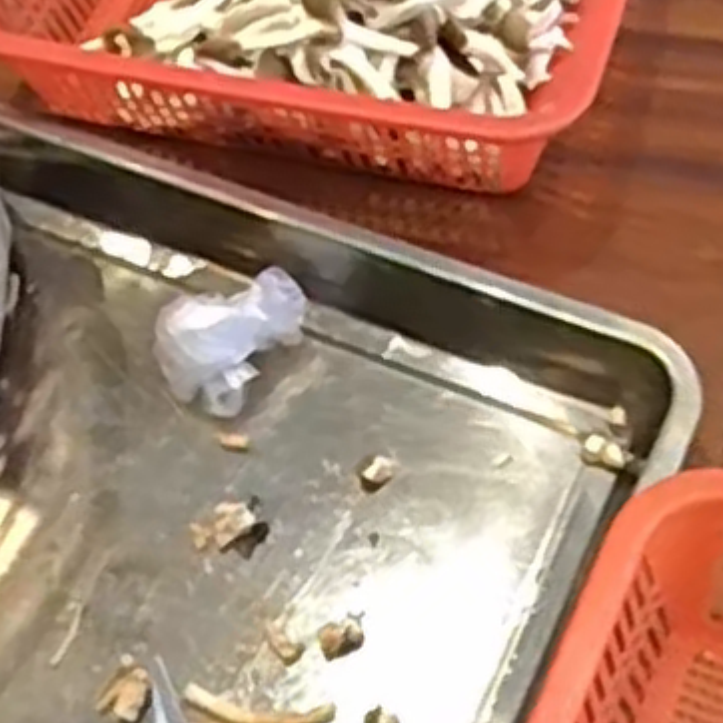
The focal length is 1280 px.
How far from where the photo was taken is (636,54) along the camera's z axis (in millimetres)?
768

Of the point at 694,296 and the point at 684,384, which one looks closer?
the point at 684,384

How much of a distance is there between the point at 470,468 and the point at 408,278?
0.395 feet

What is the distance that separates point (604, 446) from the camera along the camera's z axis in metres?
0.627

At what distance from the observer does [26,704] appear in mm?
607

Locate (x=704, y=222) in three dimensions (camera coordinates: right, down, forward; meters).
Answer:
(0.191, -0.077, 0.707)

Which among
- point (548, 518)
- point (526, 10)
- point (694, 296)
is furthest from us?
point (526, 10)

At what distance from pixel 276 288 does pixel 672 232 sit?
225 mm

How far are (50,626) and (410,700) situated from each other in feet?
0.578

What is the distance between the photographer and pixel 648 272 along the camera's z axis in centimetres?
69.7

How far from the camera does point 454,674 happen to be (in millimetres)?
596

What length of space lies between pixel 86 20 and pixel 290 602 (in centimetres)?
42.7

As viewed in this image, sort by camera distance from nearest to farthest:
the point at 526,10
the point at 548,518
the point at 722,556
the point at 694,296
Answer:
1. the point at 722,556
2. the point at 548,518
3. the point at 694,296
4. the point at 526,10

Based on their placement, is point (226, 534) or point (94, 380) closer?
point (226, 534)

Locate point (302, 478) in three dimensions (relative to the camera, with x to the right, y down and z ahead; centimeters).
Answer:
(-2.9, 5.8, 65.4)

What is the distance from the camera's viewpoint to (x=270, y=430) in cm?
67.8

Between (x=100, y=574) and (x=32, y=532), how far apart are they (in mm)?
53

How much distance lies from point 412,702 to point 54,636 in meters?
0.173

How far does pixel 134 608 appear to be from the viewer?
0.626 m

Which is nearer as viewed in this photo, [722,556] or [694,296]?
[722,556]

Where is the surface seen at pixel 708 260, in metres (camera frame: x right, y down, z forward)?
(0.189, -0.055, 0.691)

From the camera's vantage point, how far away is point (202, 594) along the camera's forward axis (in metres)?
0.625

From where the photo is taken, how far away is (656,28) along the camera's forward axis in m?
0.779
